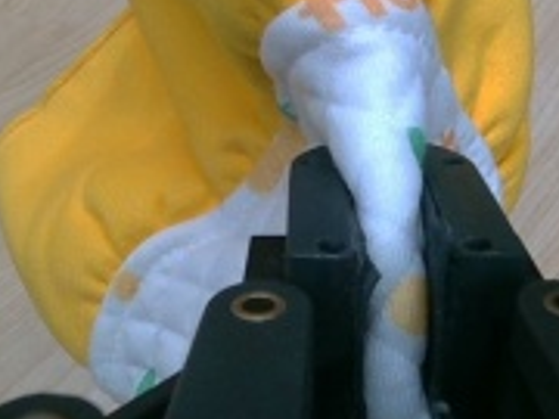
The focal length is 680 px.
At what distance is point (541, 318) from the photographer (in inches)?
2.69

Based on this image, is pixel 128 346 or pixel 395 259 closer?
pixel 395 259

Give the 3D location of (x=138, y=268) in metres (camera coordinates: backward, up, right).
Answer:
(-0.144, -0.012, -0.029)

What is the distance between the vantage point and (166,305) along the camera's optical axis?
137 mm

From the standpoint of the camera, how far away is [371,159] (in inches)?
3.59

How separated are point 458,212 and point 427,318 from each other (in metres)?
0.01

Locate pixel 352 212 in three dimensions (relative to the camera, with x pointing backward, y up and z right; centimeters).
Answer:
(-8.9, 0.0, 1.0)

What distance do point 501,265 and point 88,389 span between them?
0.20 meters

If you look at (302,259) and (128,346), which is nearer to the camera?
(302,259)

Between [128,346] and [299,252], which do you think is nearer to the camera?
[299,252]

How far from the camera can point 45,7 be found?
0.985 ft

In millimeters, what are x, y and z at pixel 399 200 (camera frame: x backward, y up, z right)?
(-90, 1, 16)

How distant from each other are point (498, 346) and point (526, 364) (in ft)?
0.04

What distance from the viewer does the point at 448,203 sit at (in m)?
0.09

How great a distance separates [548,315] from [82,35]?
0.27 m

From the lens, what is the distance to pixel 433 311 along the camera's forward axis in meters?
0.09

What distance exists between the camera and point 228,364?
2.57 inches

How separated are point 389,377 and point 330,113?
36 mm

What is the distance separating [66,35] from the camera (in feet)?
0.97

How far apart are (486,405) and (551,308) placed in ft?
0.06

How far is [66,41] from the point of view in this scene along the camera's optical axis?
0.29m
